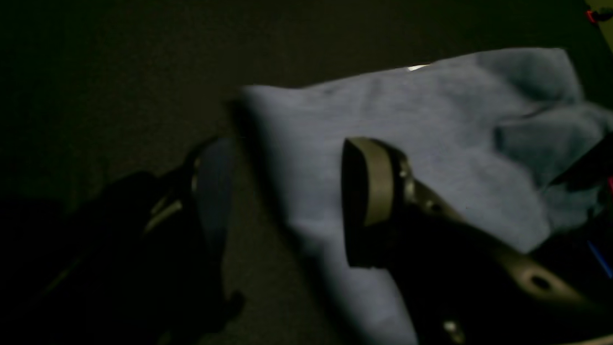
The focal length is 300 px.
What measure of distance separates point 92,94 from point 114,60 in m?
0.03

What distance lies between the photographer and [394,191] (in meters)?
0.08

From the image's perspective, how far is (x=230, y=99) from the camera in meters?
0.22

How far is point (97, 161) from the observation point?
170mm

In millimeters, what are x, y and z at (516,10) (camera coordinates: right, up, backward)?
(313, 242, -464)

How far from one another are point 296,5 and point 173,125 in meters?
0.16

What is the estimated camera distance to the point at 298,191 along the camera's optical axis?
0.21 metres

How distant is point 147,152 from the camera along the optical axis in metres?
0.18

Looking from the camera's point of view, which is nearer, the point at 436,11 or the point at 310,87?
the point at 310,87

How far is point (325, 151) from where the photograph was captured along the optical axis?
0.736 ft

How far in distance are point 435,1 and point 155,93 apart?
0.35 meters

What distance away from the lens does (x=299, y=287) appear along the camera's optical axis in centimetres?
19.9

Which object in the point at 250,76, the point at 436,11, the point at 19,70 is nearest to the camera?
the point at 19,70

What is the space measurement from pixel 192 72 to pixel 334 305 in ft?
0.63

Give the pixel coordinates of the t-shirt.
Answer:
(432,117)

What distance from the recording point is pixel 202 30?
227 mm

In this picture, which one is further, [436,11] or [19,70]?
[436,11]

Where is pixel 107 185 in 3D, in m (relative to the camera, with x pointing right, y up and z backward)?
(-0.115, -0.008, -0.168)
